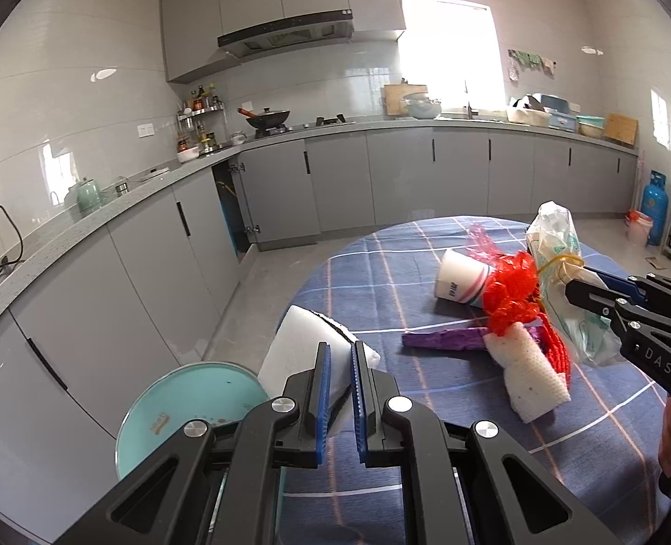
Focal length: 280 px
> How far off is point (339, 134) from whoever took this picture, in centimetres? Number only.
162
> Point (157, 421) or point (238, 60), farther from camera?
point (238, 60)
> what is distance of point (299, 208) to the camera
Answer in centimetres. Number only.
187
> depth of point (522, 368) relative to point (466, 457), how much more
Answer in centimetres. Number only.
15
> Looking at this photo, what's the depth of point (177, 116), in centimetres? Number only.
174
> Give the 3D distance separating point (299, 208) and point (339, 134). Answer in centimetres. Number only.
57
